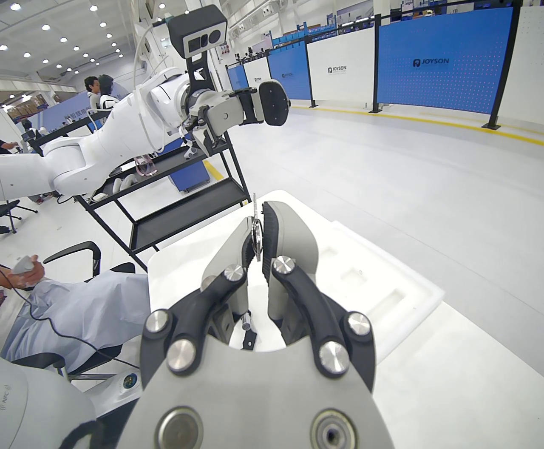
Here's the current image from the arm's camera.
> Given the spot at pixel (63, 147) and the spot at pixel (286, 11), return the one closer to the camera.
spot at pixel (63, 147)
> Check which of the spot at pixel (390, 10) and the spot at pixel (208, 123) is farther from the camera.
spot at pixel (390, 10)
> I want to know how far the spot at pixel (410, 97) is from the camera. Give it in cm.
253
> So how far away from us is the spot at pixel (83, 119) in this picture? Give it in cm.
80
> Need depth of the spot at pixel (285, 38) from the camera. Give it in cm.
364
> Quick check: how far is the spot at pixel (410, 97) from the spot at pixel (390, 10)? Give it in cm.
119
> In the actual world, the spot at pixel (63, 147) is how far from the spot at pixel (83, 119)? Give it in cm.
56
